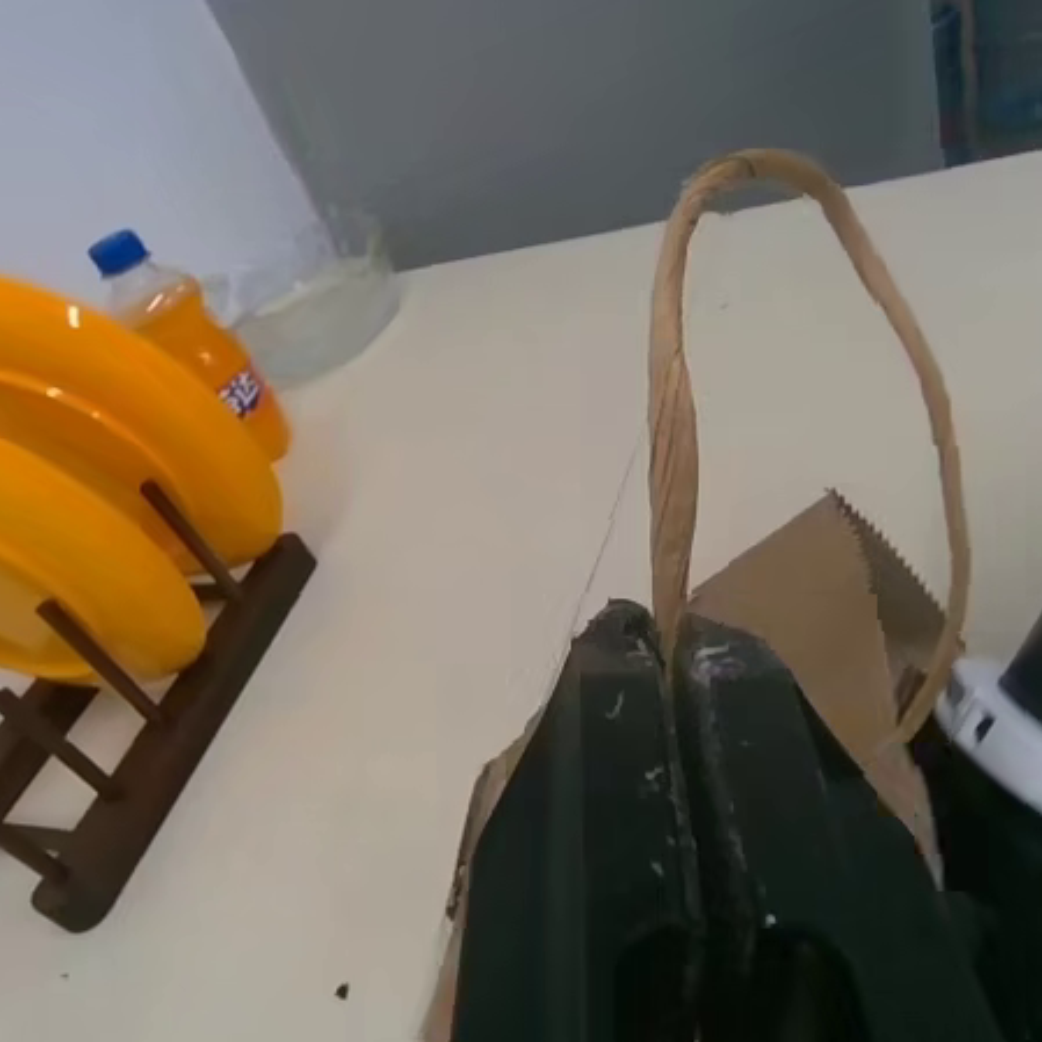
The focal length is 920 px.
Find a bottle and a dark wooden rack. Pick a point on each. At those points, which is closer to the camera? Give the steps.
Bottle: pixel (154, 300), depth ≈ 48.5 cm
Dark wooden rack: pixel (82, 864), depth ≈ 36.2 cm
Comparison: 36.2 < 48.5
Closer: dark wooden rack
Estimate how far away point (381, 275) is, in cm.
66.2
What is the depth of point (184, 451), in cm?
37.9
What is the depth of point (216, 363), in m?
0.51
